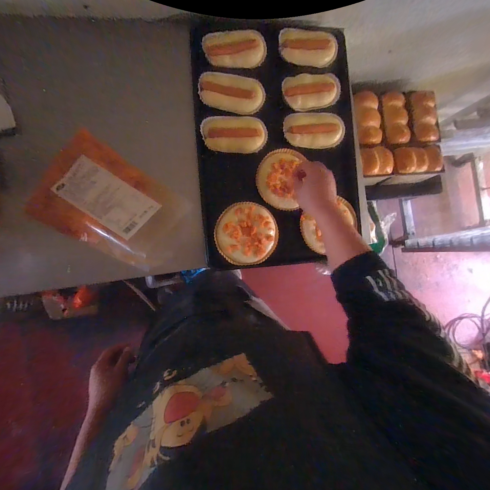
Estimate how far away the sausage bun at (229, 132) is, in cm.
56.7
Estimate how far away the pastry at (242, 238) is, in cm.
56.3
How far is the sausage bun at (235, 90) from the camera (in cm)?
56.2
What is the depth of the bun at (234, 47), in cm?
56.5
